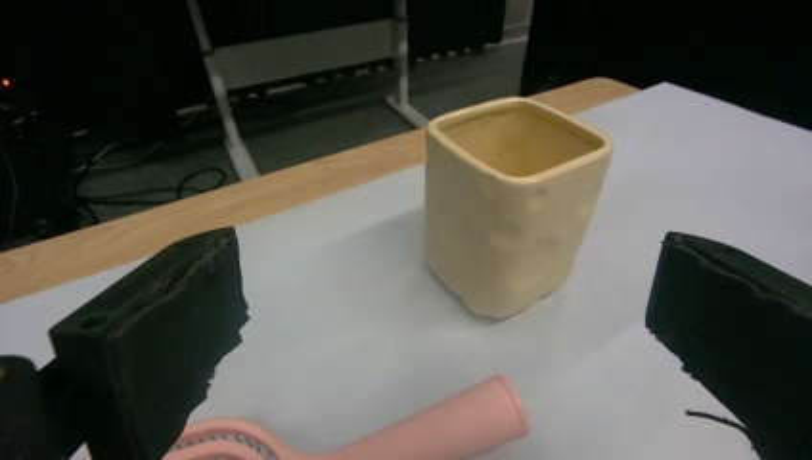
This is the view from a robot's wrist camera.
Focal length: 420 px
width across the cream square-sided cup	9.8 centimeters
